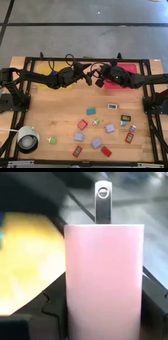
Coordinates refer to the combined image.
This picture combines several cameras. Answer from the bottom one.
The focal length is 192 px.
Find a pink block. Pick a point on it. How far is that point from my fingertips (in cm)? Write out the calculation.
Where the fingertips would meet: at (101, 277), depth ≈ 10.9 cm
Pink block: at (103, 280), depth ≈ 6.3 cm
Ahead = object depth - fingertip depth = 6.3 - 10.9 = -4.6 cm
Right of the fingertips ≈ -0.4 cm
Down from the fingertips ≈ -0.7 cm
Straight-line distance = sqrt(ahead^2 + right^2 + down^2) = sqrt((-4.6)^2 + (-0.4)^2 + (-0.7)^2) = 4.7 cm
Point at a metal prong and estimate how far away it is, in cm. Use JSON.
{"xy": [102, 198], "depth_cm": 7.8}
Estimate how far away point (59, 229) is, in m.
0.47
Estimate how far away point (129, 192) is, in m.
3.19
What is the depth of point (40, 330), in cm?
4.4
